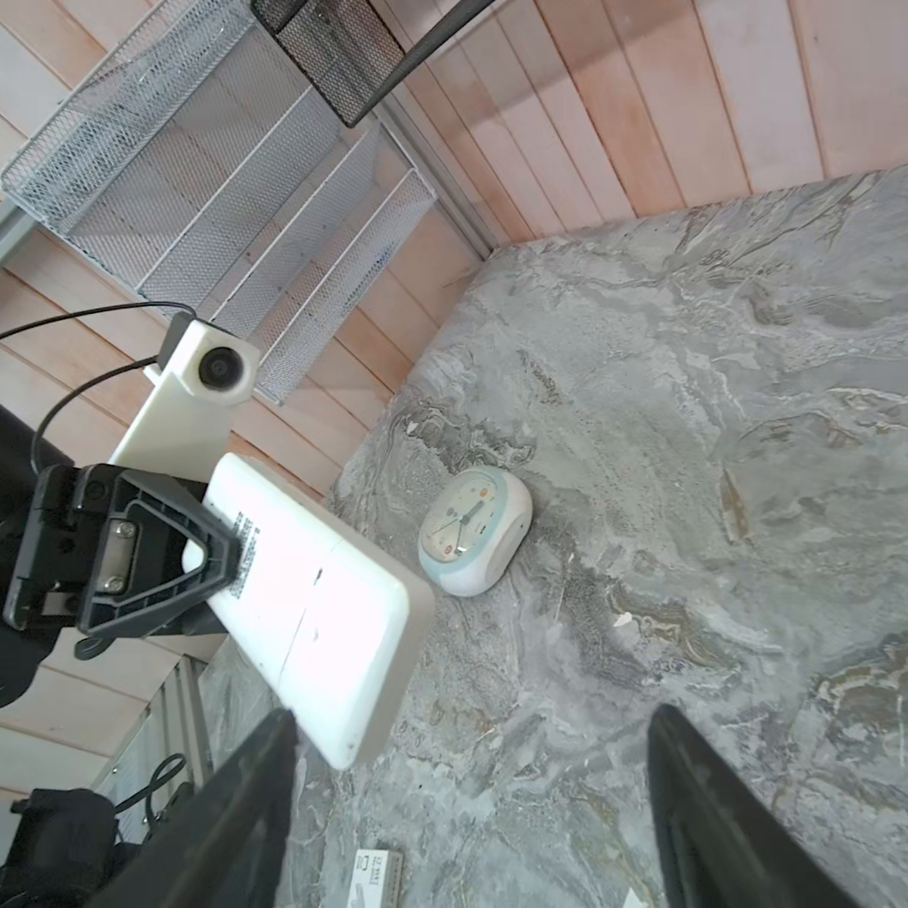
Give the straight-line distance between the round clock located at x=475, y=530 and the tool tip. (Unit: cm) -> approx. 31 centimeters
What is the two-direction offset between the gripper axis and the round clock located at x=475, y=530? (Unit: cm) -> right by 1 centimeter, down by 15 centimeters
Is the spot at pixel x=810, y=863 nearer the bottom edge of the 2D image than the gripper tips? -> yes
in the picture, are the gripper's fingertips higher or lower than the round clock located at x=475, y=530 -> lower
